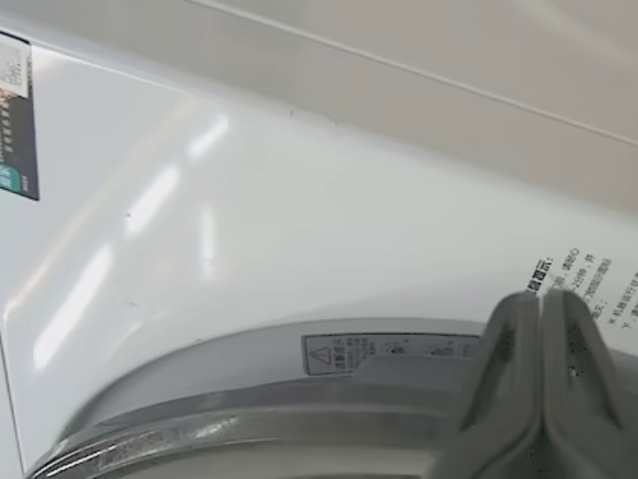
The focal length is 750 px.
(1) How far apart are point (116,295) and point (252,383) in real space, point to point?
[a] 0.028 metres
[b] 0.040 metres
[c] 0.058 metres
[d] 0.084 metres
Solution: c
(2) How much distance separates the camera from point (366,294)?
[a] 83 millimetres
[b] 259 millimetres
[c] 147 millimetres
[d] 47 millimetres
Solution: b
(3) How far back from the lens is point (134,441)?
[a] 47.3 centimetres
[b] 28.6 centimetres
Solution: b
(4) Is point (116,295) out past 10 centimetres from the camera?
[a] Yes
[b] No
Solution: a
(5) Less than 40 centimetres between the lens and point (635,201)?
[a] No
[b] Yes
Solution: b
